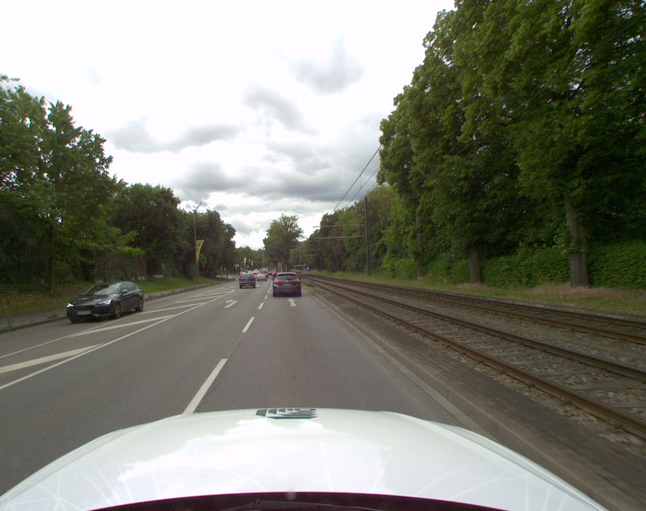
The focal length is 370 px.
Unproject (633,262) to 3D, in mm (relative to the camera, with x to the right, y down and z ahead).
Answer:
(10517, 290, 14014)

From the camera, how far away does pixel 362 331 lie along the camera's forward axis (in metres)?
9.24

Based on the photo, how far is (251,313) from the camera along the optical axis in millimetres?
13247

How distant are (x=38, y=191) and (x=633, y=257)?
23549mm

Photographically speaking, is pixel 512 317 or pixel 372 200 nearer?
pixel 512 317

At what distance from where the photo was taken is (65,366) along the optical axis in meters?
5.84

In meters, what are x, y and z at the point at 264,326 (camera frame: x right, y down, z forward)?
(-1.69, 1.97, 10.14)

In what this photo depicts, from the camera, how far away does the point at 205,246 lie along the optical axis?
5793 centimetres

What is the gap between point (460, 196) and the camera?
22596 mm

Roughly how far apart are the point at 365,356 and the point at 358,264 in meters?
57.8

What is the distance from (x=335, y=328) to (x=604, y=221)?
13.6 meters

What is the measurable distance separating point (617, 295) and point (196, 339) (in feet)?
43.0

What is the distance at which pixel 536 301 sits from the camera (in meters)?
14.8

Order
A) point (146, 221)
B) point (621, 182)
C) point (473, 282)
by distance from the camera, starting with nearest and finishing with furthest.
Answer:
point (621, 182) → point (473, 282) → point (146, 221)

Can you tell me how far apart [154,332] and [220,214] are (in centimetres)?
5144

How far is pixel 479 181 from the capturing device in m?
21.5

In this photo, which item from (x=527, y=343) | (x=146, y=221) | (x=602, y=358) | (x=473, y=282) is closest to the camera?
(x=602, y=358)

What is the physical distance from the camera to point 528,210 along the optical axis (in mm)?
20118

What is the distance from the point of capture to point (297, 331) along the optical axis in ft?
30.1

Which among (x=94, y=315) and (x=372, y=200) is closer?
(x=94, y=315)

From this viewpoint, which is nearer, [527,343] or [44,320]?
[527,343]

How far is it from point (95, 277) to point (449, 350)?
28.9 meters

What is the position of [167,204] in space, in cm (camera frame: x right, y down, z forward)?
(-1955, -629, 4386)
